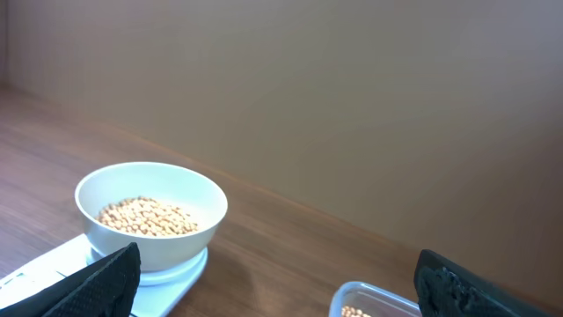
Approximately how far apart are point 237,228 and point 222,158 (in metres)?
0.241

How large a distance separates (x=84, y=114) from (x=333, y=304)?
810mm

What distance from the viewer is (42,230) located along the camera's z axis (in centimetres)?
36.9

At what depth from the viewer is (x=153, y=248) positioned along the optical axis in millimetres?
277

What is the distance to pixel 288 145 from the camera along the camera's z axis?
25.16 inches

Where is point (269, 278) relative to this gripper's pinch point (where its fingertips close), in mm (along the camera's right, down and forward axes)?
(-13, 139, 315)

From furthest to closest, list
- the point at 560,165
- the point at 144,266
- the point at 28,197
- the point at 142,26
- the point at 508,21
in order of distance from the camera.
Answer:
the point at 142,26, the point at 560,165, the point at 508,21, the point at 28,197, the point at 144,266

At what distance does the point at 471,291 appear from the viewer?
68 millimetres

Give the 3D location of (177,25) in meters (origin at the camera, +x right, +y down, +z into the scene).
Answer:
(-0.230, -0.301, 0.644)

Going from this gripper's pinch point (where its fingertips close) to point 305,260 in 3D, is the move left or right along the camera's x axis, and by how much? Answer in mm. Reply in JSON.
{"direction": "right", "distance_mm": 45}

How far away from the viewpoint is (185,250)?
302mm

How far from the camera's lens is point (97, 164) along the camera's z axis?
557 millimetres

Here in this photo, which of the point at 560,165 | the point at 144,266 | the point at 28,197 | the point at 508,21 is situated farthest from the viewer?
the point at 560,165

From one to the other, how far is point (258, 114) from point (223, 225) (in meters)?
0.266

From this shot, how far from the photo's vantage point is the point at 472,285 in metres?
0.069

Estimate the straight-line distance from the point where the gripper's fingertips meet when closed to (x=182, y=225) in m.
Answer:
0.321

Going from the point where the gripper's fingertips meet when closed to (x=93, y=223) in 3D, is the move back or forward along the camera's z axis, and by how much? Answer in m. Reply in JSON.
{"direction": "forward", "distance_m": 0.173}

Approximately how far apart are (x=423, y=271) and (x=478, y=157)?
558 mm

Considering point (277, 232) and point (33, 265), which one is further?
point (277, 232)

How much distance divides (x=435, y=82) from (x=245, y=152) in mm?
416

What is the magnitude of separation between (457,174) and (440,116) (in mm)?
121

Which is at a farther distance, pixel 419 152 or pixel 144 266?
pixel 419 152

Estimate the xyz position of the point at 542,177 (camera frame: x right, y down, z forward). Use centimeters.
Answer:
(48.2, 3.6, 51.6)

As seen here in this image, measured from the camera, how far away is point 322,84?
0.585 m

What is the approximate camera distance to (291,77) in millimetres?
600

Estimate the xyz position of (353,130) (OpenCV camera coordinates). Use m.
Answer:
(0.154, -0.056, 0.591)
